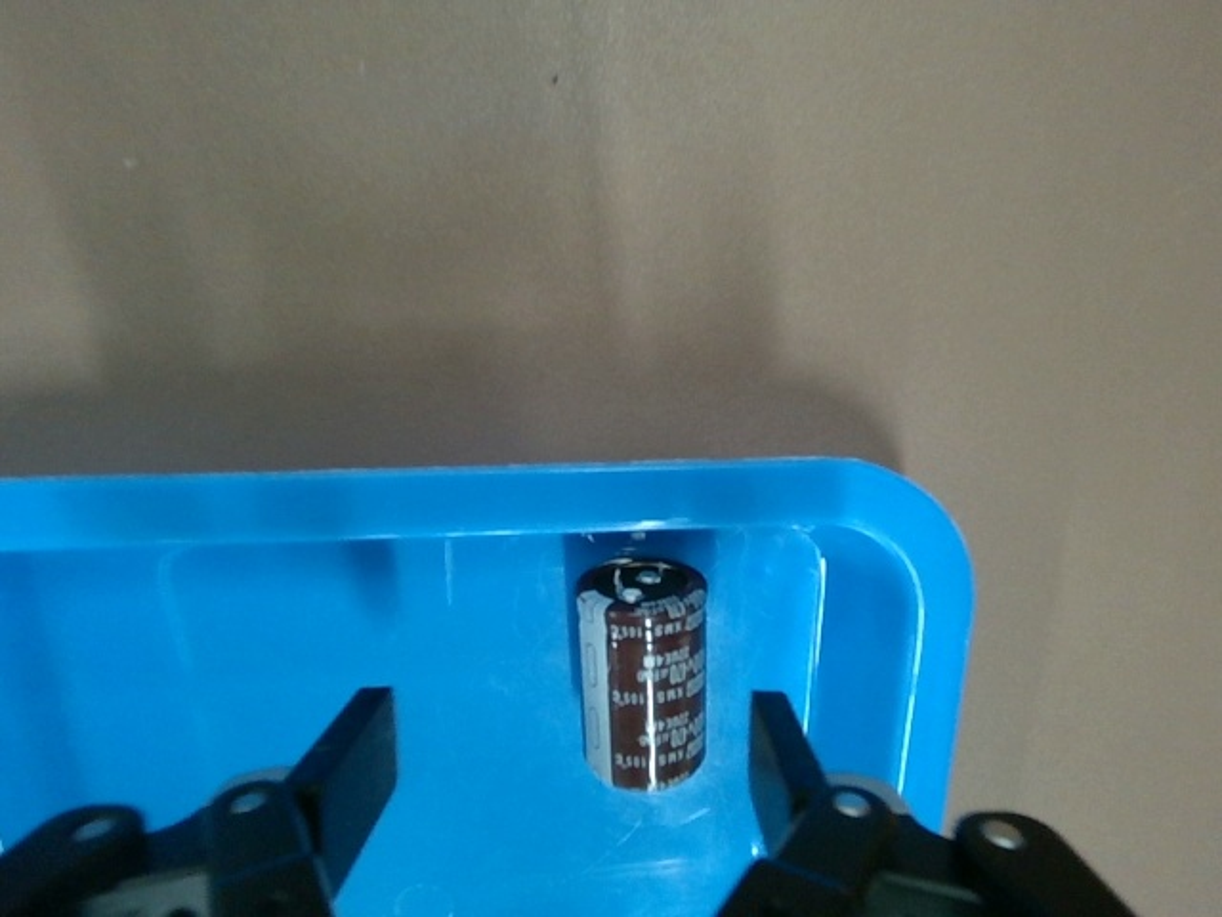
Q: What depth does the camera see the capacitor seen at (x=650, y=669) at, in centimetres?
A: 16.0 centimetres.
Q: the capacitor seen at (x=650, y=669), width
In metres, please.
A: 0.028 metres.
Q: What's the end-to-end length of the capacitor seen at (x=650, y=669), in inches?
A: 2.1 inches.
